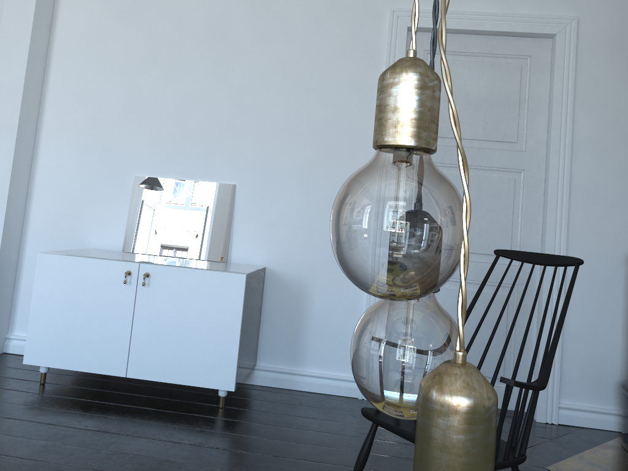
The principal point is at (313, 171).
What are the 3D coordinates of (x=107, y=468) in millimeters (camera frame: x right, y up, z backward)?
(-821, -1182, -2148)

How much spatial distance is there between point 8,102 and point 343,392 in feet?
9.32

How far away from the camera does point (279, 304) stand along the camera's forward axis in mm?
3424

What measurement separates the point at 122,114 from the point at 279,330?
1778mm

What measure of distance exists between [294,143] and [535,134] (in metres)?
1.54

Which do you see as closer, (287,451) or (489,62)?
(287,451)

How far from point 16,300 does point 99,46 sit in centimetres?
180

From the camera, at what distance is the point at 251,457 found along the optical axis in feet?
7.75

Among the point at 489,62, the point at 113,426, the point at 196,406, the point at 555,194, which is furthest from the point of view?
the point at 489,62

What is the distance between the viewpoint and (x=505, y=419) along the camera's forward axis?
3.15 meters

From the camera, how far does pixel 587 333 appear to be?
3.21m

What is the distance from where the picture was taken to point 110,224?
11.8ft

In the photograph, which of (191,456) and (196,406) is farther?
(196,406)

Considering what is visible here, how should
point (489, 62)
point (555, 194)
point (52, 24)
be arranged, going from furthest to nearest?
point (52, 24)
point (489, 62)
point (555, 194)

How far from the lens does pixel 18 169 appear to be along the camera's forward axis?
11.7 feet

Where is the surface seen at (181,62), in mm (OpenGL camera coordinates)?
(-895, 733, -3655)

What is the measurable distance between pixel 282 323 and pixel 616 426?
80.1 inches

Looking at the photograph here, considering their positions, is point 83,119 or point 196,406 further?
point 83,119

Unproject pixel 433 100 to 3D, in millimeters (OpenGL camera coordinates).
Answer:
(64, 38, -290)

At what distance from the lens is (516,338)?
10.8 ft

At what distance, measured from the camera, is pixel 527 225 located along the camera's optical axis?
336 centimetres

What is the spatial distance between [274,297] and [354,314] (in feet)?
1.68

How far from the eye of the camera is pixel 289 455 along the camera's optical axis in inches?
95.0
